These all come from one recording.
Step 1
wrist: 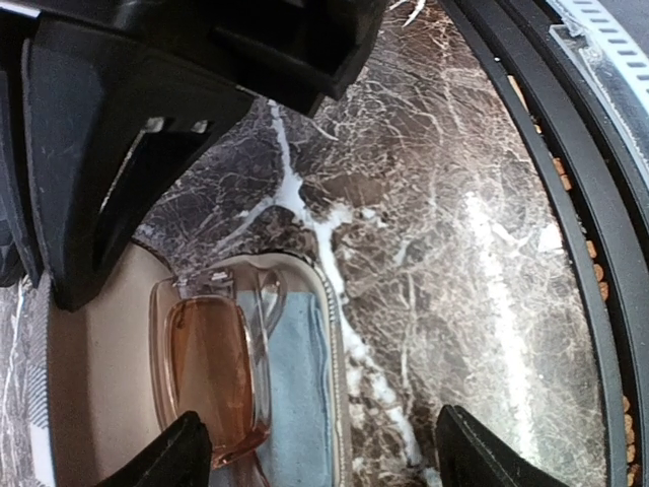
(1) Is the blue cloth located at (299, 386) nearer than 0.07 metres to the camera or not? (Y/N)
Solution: N.
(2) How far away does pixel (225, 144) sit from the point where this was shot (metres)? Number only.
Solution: 0.178
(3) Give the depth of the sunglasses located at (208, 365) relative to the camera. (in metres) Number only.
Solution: 0.118
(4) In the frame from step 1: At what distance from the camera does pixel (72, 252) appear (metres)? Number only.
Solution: 0.065
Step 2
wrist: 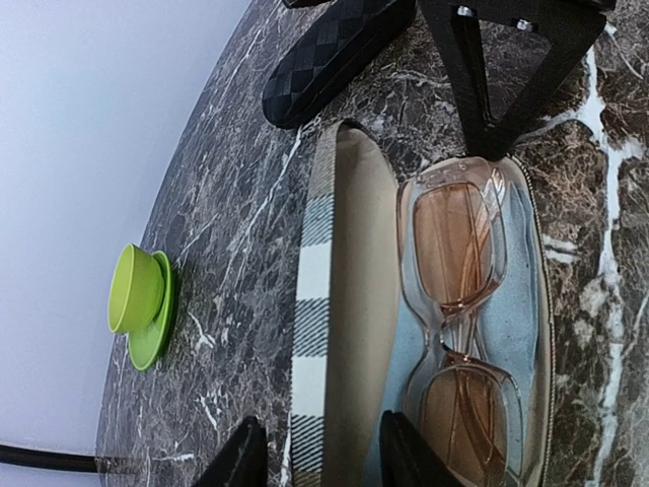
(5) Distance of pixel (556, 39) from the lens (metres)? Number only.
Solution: 0.077
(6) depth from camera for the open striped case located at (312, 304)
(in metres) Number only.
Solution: 0.090
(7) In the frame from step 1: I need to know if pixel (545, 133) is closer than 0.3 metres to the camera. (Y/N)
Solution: Y.
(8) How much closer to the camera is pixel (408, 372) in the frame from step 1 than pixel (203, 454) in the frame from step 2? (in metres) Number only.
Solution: 0.137
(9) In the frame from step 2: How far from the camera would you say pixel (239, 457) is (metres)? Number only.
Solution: 0.069
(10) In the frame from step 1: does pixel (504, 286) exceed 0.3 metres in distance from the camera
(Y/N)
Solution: N.
